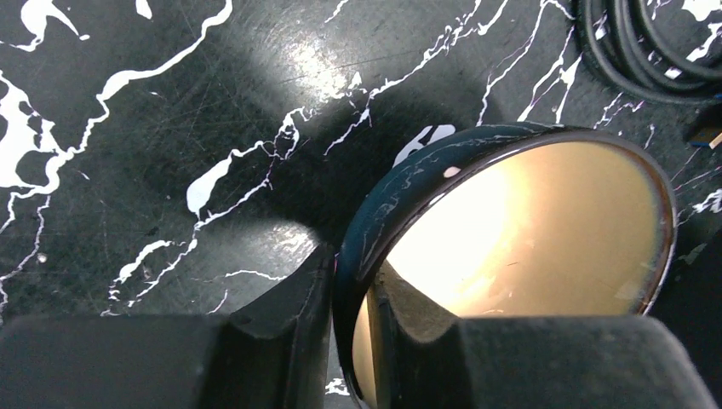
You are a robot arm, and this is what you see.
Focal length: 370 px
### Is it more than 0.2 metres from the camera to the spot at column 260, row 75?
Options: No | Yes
No

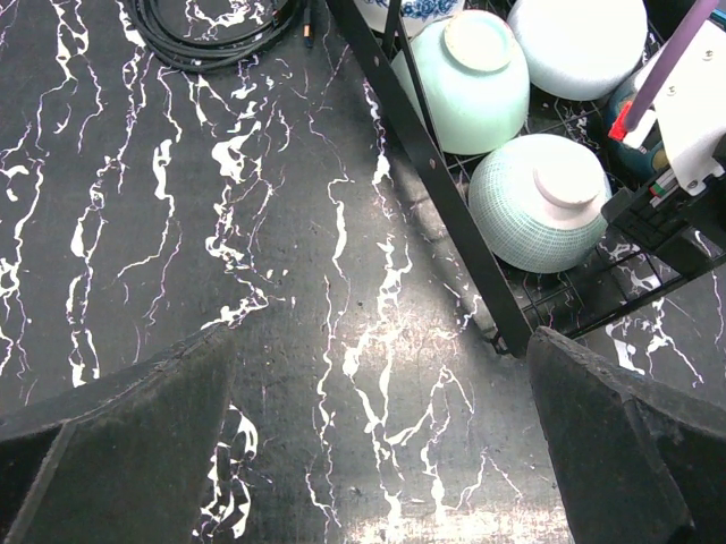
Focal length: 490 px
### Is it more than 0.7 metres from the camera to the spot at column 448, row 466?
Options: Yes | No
No

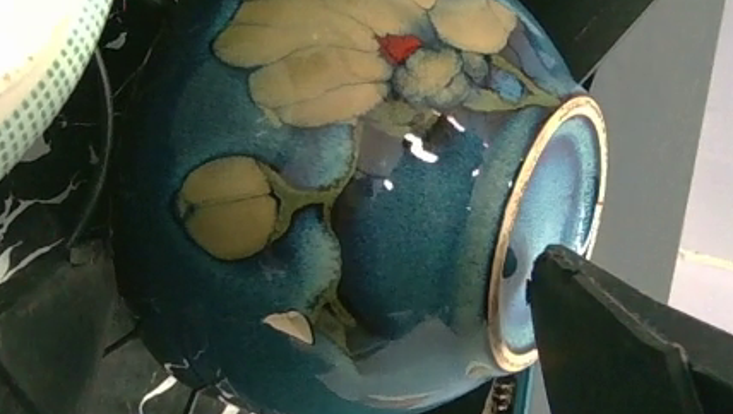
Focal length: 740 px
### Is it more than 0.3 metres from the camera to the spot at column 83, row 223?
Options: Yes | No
No

